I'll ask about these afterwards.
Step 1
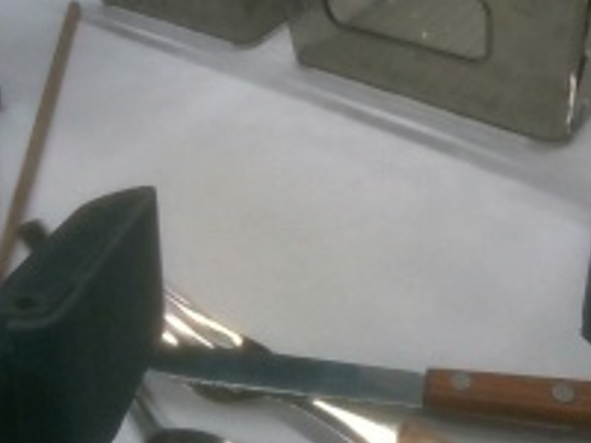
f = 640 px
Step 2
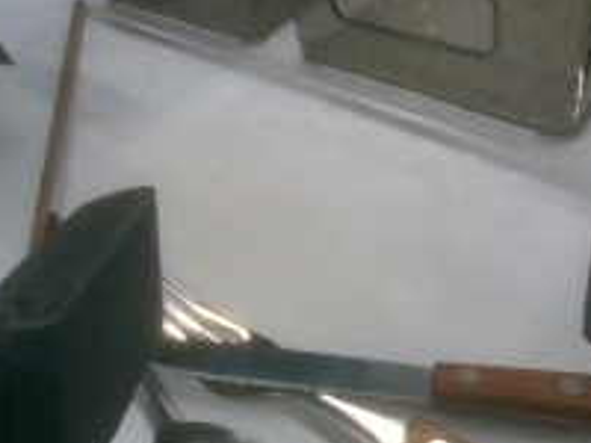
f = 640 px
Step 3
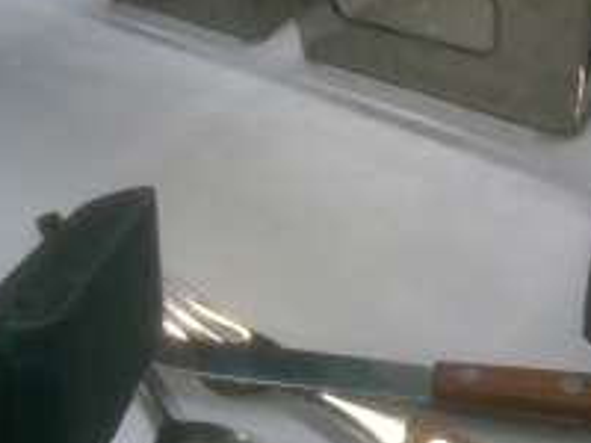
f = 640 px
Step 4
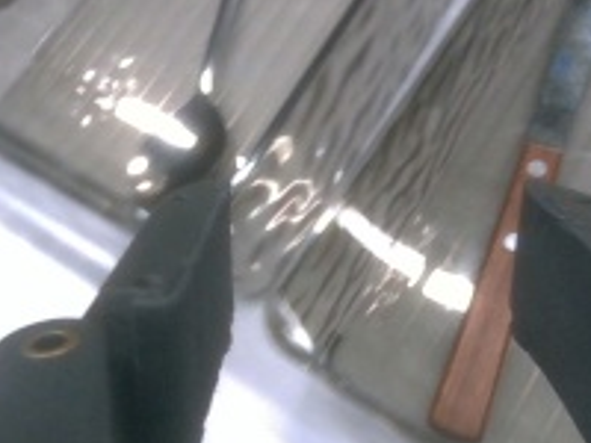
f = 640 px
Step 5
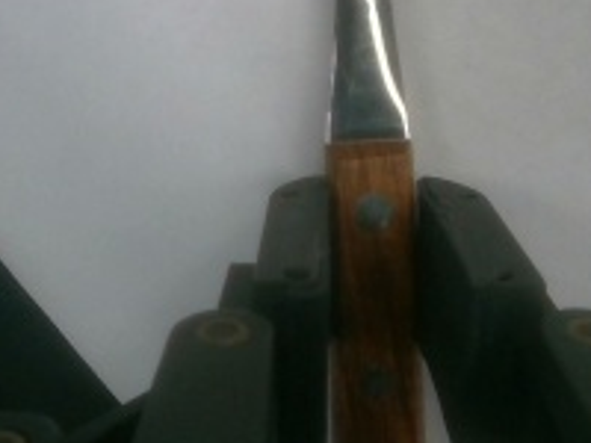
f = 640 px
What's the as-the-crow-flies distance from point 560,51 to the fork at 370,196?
1.8 in or so.
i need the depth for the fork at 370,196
It's roughly 3.4 in from the lens.
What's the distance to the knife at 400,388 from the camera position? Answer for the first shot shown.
The knife at 400,388 sits about 7.3 in away.
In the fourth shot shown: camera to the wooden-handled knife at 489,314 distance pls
Depth: 7.8 in.
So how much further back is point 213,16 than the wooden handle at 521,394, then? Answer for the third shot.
The gap is 7.6 in.
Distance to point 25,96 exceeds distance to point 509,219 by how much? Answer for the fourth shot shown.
Point 25,96 is farther by 2.5 in.
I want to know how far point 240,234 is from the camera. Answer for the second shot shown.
The depth is 10.0 in.
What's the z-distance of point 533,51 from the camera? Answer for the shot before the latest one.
It's roughly 9.3 in from the lens.
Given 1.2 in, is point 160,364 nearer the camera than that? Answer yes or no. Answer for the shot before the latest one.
No
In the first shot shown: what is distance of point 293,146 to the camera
Estimated at 11.4 in.
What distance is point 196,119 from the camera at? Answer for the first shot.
12.5 in or so.
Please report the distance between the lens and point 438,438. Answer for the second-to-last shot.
Estimated at 7.8 in.
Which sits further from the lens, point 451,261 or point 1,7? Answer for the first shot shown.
Point 1,7 sits farther back.
